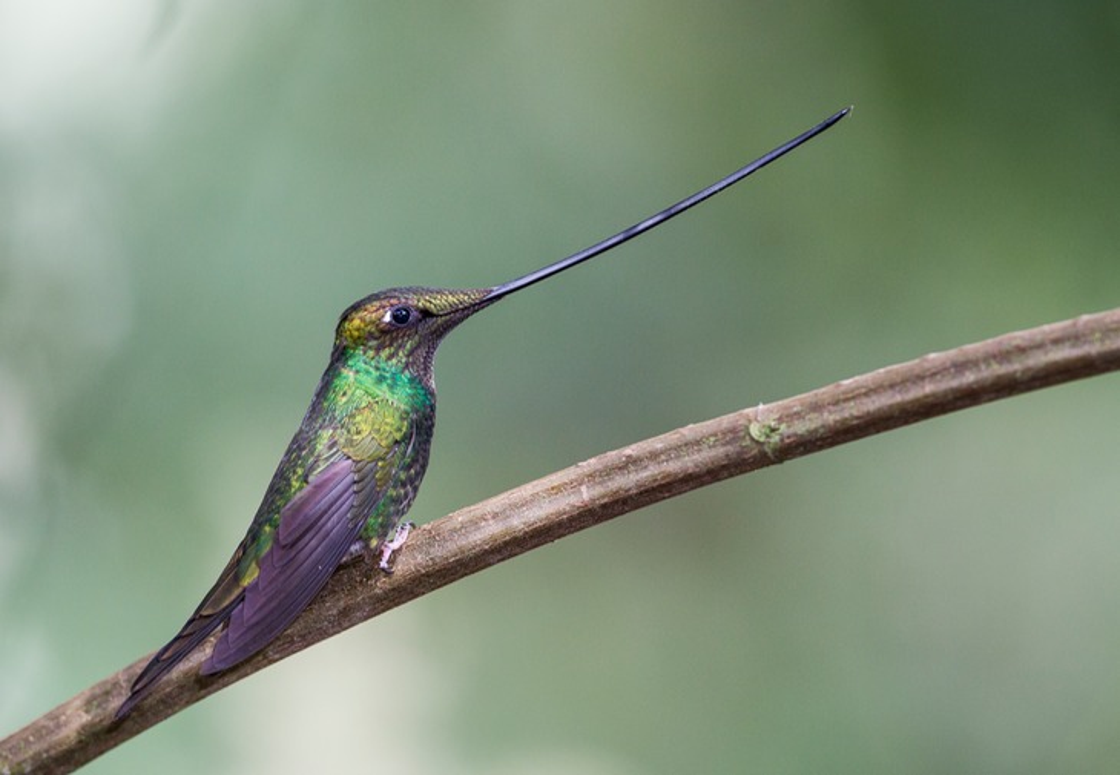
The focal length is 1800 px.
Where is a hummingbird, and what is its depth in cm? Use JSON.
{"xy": [356, 458], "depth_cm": 37.0}
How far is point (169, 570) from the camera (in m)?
0.49
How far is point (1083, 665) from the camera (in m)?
0.46
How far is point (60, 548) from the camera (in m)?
0.49
